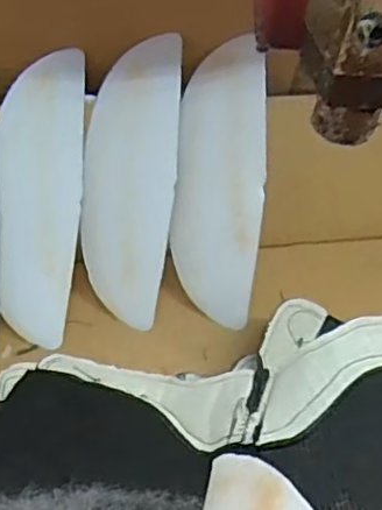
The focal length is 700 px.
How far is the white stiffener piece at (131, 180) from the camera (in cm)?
52.7
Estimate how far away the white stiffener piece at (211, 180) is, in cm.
53.5
